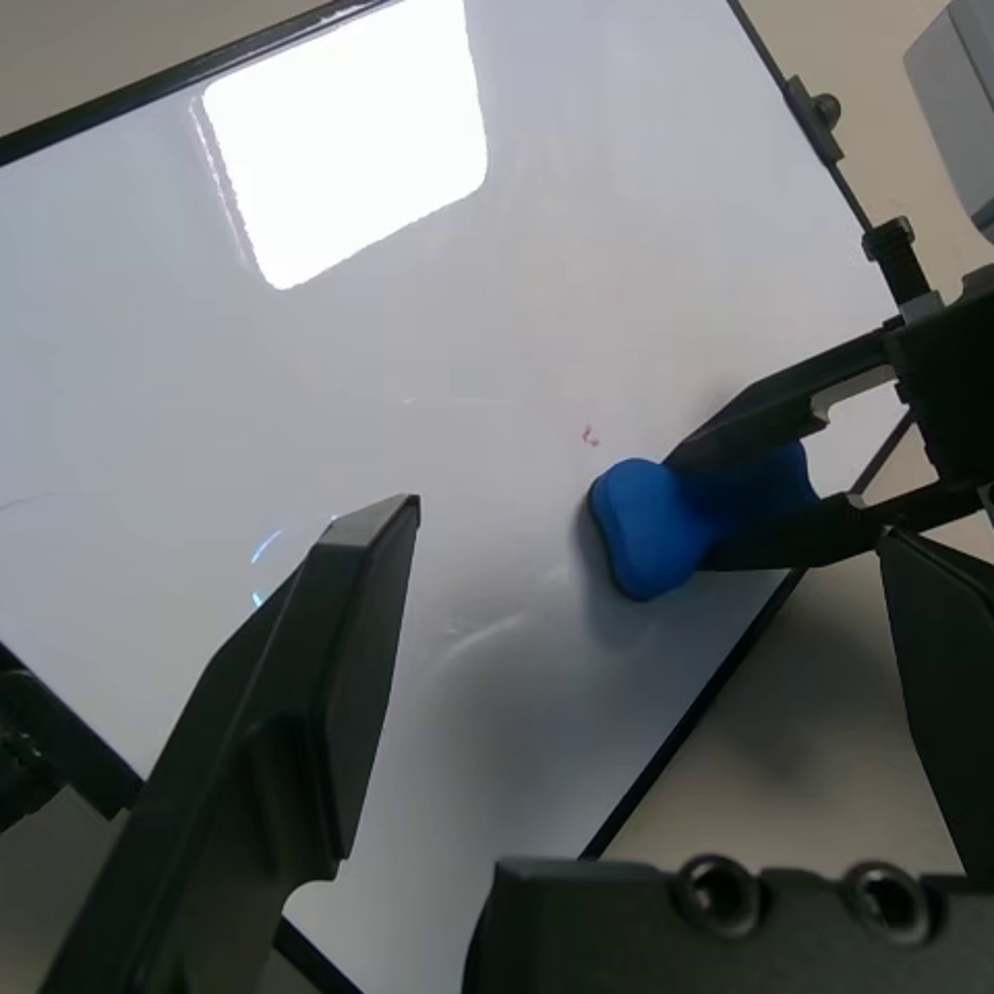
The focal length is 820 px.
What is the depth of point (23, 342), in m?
0.17
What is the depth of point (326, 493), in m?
0.20
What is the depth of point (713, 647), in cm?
26.6
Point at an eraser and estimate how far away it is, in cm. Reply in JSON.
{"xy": [649, 531], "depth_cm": 24.3}
